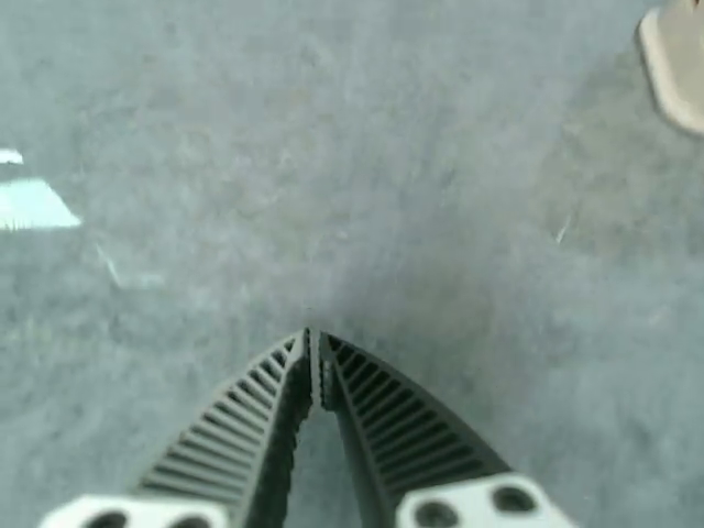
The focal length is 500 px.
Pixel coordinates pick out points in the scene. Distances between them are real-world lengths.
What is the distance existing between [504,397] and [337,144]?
0.114m

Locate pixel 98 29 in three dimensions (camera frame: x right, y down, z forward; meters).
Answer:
(-0.105, -0.098, 0.207)

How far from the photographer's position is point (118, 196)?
180 mm

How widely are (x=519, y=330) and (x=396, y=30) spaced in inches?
5.66

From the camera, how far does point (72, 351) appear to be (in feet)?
0.522

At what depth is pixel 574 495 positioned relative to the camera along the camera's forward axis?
160mm

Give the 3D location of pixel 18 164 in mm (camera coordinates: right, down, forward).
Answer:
(-121, -37, 181)

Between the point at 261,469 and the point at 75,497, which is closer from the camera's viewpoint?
the point at 261,469

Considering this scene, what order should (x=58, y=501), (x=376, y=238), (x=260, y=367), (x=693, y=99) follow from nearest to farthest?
(x=260, y=367)
(x=58, y=501)
(x=376, y=238)
(x=693, y=99)

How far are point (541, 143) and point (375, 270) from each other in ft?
0.309

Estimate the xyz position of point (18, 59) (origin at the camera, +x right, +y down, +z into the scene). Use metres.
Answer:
(-0.133, -0.082, 0.198)

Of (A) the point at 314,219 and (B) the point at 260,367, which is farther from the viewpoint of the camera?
(A) the point at 314,219

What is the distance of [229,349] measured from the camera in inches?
6.48

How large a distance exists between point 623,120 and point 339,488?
19.4 centimetres

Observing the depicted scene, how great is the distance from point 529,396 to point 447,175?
8.9 cm

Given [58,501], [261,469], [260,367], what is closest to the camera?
[261,469]

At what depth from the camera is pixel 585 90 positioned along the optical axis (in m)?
0.225

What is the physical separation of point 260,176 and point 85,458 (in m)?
0.110

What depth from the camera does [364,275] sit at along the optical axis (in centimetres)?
17.9

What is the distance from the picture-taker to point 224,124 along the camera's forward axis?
197 mm

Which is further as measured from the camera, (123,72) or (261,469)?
(123,72)

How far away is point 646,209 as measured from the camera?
0.204 meters

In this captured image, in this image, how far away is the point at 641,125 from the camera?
22.0 centimetres
